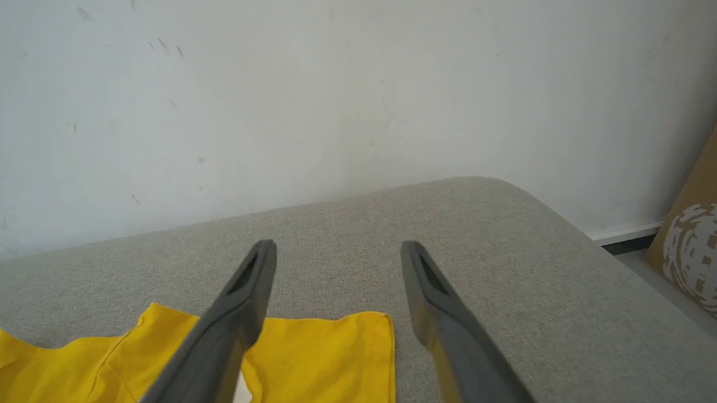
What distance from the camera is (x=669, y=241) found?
673mm

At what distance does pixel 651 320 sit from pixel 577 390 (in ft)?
0.334

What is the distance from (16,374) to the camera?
21.6 cm

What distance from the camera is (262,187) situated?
53.1cm

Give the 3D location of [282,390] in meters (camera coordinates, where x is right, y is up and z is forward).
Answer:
(-0.050, -0.123, 0.208)

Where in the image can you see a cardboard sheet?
(714, 256)

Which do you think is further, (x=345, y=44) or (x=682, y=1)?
(x=682, y=1)

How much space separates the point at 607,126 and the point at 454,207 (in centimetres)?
38.9

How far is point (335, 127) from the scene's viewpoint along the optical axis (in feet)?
1.634

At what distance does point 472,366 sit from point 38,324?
379 mm

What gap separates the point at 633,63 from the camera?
20.62 inches

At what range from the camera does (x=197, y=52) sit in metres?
0.410

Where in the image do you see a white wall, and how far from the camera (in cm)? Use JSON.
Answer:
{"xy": [248, 70], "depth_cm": 43.2}

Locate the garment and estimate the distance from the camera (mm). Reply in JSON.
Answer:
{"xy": [328, 368], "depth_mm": 217}

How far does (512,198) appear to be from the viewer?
41.8 cm

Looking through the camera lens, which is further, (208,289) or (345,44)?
(345,44)

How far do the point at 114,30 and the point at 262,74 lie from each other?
0.182 metres

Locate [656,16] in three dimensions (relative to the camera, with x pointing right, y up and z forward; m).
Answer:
(0.441, 0.274, 0.489)

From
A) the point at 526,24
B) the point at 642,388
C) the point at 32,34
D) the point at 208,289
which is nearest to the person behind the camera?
the point at 642,388

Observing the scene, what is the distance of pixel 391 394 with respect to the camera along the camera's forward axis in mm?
207
